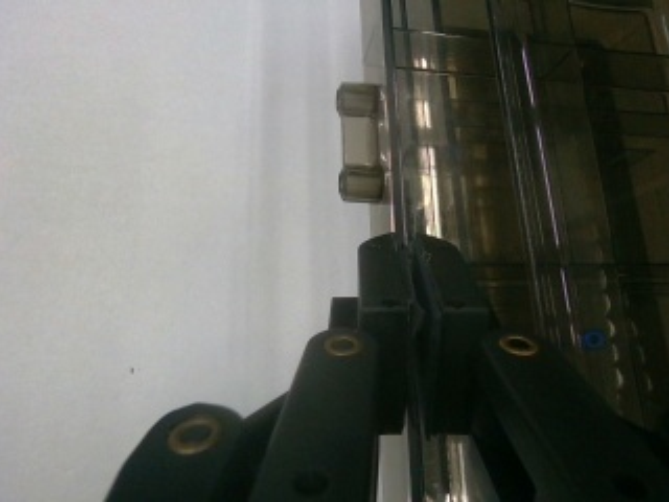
> Need depth of point [220, 203] from the camera. A rough figure will do. Write numbers in words.
twenty-one centimetres
> Tell me the distance from the camera to point [354, 147]. A rough figure will do. Write numbers in words.
eleven centimetres
> How far into the scene is point [364, 38], counting from the camera? A rough figure will do. Write numbers in words.
twenty-three centimetres
> is point [429, 329] more distant from the lens than point [394, 199]
no
> Next, the distance between point [383, 277] and point [220, 203]. A rough figure will do. Write numbers in words.
thirteen centimetres
